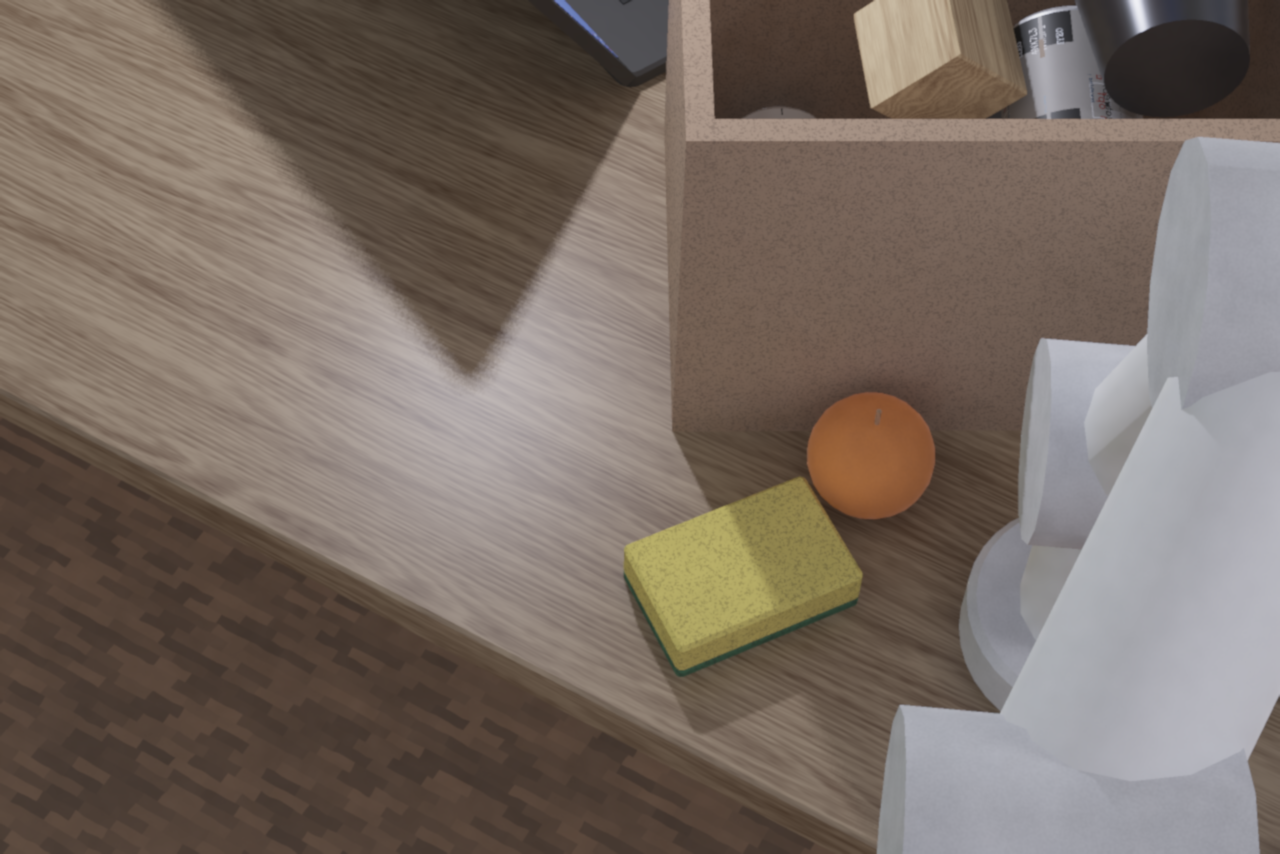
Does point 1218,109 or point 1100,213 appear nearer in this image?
point 1100,213

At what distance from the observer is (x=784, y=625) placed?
1.06m

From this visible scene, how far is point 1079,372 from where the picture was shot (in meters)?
0.91

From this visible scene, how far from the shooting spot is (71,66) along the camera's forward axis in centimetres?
126.6

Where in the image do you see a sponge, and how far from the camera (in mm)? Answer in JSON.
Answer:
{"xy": [741, 576], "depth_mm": 1057}

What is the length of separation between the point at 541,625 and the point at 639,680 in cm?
5.5

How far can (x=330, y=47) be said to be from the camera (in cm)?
127.7

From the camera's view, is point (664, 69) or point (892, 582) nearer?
point (892, 582)

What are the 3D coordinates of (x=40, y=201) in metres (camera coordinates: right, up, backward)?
(-0.320, 0.121, -1.211)

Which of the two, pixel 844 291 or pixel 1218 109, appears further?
pixel 1218 109

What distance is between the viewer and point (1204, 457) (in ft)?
2.05

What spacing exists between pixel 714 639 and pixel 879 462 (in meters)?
0.12

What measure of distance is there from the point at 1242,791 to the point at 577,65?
75.6 cm

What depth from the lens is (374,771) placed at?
1.72 meters

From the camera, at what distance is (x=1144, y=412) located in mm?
784

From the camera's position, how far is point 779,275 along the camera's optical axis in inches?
40.56

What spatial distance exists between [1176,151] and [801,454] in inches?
10.15

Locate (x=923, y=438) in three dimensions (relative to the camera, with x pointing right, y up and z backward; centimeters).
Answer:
(13.5, -0.5, -107.8)
